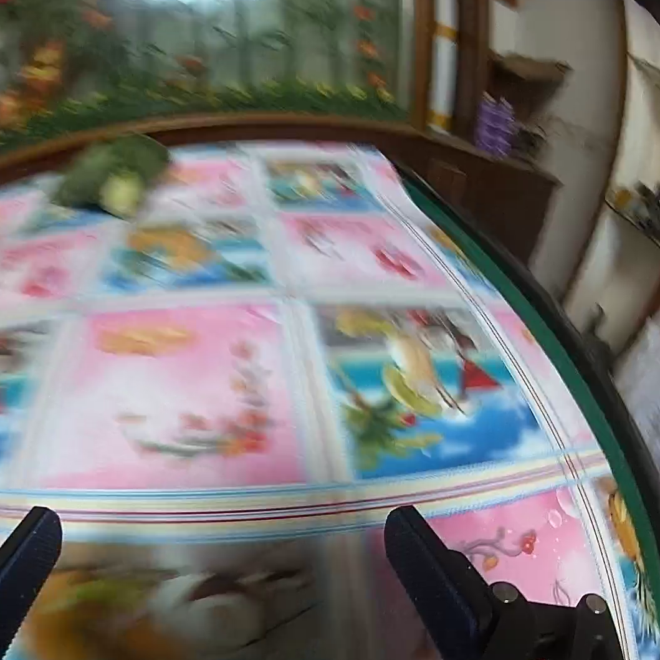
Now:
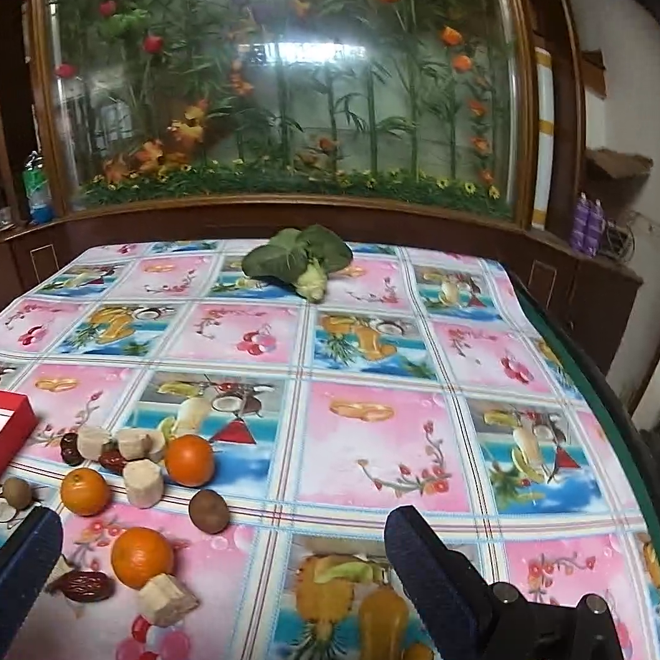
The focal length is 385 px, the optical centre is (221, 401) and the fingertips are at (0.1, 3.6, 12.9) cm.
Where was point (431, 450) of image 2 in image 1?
[246, 386]
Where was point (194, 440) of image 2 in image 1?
out of view
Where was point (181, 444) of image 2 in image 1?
out of view
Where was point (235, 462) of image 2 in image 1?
out of view
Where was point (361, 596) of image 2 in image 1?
[111, 632]
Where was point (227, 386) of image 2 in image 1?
out of view
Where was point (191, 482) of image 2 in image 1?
out of view
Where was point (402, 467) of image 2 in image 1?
[193, 419]
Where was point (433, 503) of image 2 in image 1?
[241, 473]
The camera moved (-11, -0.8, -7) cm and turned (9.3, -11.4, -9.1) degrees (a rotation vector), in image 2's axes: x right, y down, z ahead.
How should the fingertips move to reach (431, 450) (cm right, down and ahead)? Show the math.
Match in image 1: (246, 386)
Lens distortion: too large to triangulate
Depth: about 25.8 cm
Right of the camera: about 15.9 cm
Down from the camera: about 3.7 cm
Offset = (right, down, depth) - fingertips = (15.9, 3.7, 25.8) - (0.1, 3.6, 12.9) = (15.8, 0.1, 12.9) cm
Is that point where the fingertips would close? no
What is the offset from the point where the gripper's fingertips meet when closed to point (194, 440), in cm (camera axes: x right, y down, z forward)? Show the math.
Match in image 1: out of view, so can't triangulate
Depth: about 24.9 cm
Right of the camera = (x - centre x) * depth / focal length = (194 - 221) * 24.9 / 385 = -1.7 cm
Down from the camera = (y - centre y) * depth / focal length = (440 - 401) * 24.9 / 385 = 2.5 cm
Offset = (right, down, depth) - fingertips = (-1.7, 2.5, 24.9) - (0.1, 3.6, 12.9) = (-1.8, -1.1, 12.0) cm
Is that point where the fingertips would close? no
